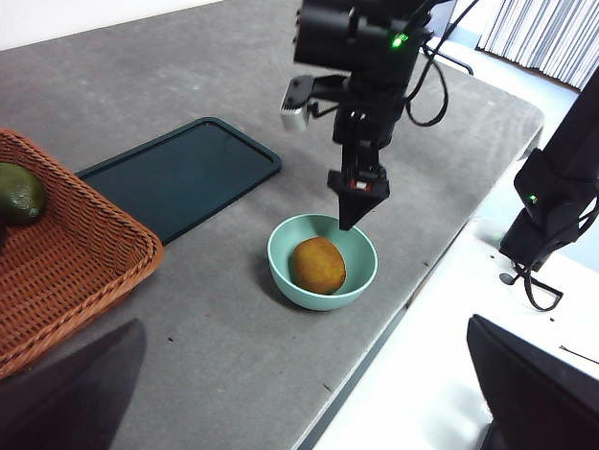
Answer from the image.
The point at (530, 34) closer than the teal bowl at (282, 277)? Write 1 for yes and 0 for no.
0
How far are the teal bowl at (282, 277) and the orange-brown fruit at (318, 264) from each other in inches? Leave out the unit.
1.9
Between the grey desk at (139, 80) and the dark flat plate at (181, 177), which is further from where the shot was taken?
grey desk
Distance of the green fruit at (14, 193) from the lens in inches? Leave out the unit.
17.9
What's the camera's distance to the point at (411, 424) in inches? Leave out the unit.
15.8
